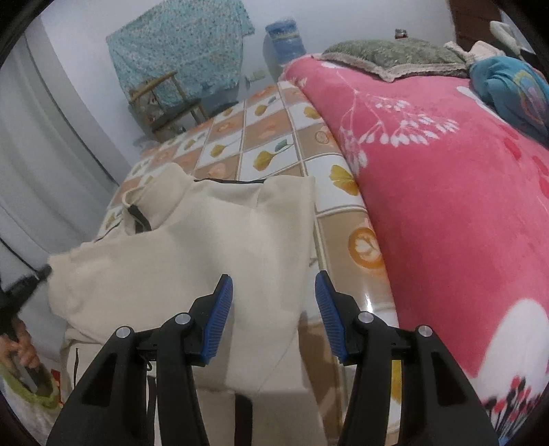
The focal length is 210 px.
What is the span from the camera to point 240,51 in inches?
53.33

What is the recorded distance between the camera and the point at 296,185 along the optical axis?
0.218m

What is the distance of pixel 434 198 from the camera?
0.137 meters

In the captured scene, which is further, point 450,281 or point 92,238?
point 92,238

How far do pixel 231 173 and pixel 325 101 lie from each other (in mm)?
213

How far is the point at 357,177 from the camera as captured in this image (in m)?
0.219

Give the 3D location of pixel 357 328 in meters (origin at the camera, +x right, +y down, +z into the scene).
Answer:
(0.034, 0.040, 0.072)

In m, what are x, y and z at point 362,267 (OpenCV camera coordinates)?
(0.072, 0.032, 0.154)

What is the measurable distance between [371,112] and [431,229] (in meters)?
0.196

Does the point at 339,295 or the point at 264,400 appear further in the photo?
the point at 264,400

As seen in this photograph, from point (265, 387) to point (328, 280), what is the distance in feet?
0.319

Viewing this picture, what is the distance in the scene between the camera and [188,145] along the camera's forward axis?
47.5 centimetres

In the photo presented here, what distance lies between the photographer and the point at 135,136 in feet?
5.137

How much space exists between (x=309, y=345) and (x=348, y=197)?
0.142 metres

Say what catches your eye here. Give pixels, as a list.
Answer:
- pink blanket (463,206)

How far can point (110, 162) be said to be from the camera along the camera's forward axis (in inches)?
55.63

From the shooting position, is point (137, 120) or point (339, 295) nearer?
point (339, 295)

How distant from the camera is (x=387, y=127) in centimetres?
21.0
